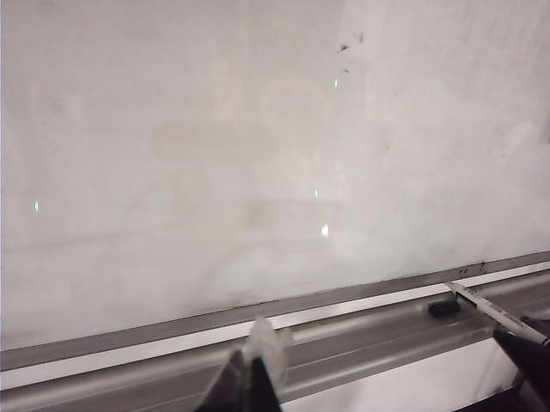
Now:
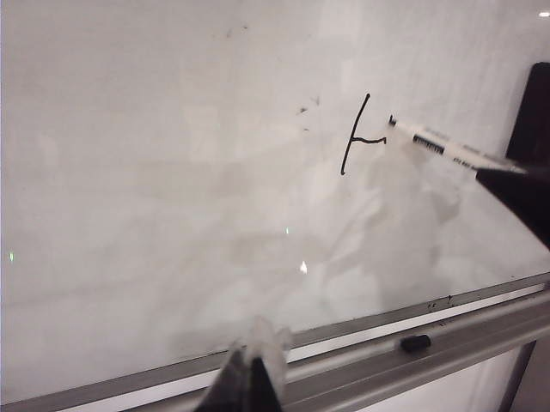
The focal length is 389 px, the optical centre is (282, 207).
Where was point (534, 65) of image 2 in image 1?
out of view
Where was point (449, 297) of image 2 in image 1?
[483, 264]
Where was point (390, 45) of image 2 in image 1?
out of view
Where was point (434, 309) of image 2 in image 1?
[465, 275]
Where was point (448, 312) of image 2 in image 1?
[480, 279]
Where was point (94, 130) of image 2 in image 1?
[116, 60]
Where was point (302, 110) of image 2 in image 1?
[344, 48]
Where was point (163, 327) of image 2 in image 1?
[187, 278]
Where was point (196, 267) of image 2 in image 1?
[222, 218]
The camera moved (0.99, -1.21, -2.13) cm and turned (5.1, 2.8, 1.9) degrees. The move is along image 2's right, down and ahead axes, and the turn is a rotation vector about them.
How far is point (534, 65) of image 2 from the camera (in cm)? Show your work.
In image 1: out of view, so can't triangulate
Estimated depth: about 42.3 cm
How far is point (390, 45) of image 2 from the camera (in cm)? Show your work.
In image 1: out of view, so can't triangulate
Estimated depth: about 32.9 cm
